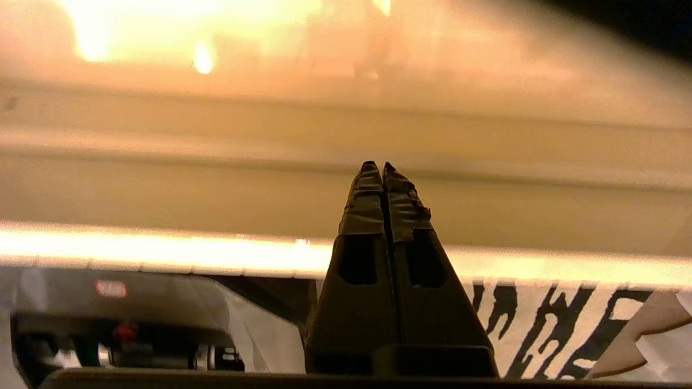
Who is nearer to the camera, pixel (201, 331) or pixel (492, 317)?
1) pixel (492, 317) 2) pixel (201, 331)
-> 2)
Please give distance of pixel (492, 317) from pixel (201, 331).
1) 227.9 cm 2) 64.3 cm 3) 98.1 cm 4) 149.5 cm
-> 2)
